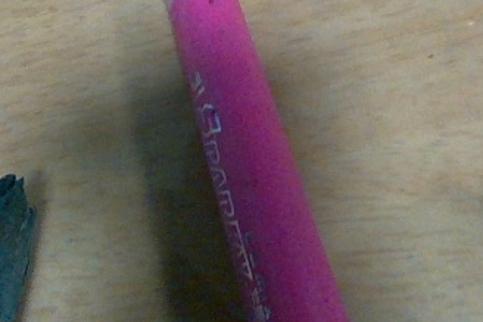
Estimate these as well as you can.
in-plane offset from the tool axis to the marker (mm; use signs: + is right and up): (-3, 12)
